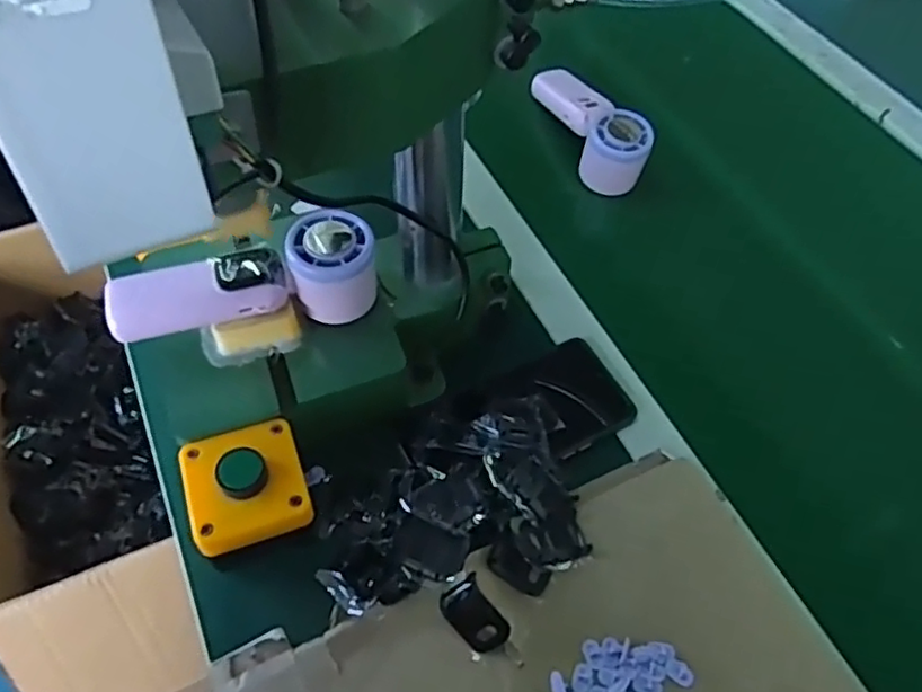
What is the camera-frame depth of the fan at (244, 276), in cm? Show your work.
Opposite edges: (105, 286), (374, 264)
Physical size across the view ≈ 17.3 cm
Size in pixels = √((374 − 105)² + (286 − 264)²) = 270 px
Focal length ≈ 710 px
Depth = focal length × physical size ÷ size in pixels = 710 × 17.3 ÷ 270 = 45.5 cm
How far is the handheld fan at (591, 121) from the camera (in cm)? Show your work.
Opposite edges: (529, 87), (648, 159)
Physical size across the view ≈ 12.9 cm
Size in pixels = √((648 − 529)² + (159 − 87)²) = 139 px
Depth = focal length × physical size ÷ size in pixels = 710 × 12.9 ÷ 139 = 65.9 cm
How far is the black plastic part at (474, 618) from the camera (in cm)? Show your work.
Opposite edges: (453, 585), (496, 649)
Physical size across the view ≈ 4.5 cm
Size in pixels = √((496 − 453)² + (649 − 585)²) = 77 px
Depth = focal length × physical size ÷ size in pixels = 710 × 4.5 ÷ 77 = 41.5 cm
